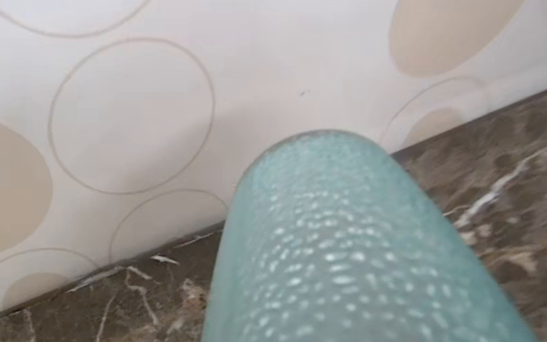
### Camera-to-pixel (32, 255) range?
30.4 cm

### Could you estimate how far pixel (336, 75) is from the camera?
33.5 cm

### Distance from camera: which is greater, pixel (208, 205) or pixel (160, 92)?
Pixel (208, 205)

